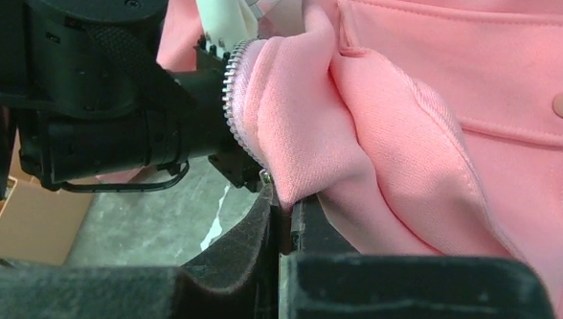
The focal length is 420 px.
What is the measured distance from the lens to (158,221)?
449 millimetres

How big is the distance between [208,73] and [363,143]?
0.145 meters

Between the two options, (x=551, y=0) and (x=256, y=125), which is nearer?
(x=256, y=125)

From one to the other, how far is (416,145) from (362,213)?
3.0cm

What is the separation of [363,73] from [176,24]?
0.351 metres

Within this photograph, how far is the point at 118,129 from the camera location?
0.715 feet

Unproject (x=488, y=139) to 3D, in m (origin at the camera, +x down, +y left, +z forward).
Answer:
(-0.012, -0.123, 0.238)

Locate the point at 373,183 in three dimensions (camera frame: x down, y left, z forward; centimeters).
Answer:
(0.8, -3.2, 14.3)

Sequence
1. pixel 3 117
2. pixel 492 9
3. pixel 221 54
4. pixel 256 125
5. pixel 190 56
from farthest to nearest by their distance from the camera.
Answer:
pixel 190 56
pixel 221 54
pixel 492 9
pixel 3 117
pixel 256 125

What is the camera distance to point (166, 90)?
209 mm

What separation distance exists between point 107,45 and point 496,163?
0.208 metres

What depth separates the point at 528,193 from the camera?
8.61 inches

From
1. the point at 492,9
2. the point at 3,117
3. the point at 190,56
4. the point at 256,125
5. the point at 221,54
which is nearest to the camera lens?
the point at 256,125

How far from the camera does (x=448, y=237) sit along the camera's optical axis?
14.2cm

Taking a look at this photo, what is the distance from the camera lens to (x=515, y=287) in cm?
3.3

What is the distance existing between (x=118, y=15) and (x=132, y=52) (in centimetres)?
1.6

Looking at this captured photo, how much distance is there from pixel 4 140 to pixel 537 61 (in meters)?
0.279

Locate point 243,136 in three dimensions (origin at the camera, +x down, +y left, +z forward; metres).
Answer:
(-0.008, 0.013, 0.143)

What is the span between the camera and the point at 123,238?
18.58 inches

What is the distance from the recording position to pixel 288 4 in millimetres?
250

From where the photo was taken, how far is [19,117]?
0.208 meters

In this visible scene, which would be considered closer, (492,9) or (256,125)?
(256,125)
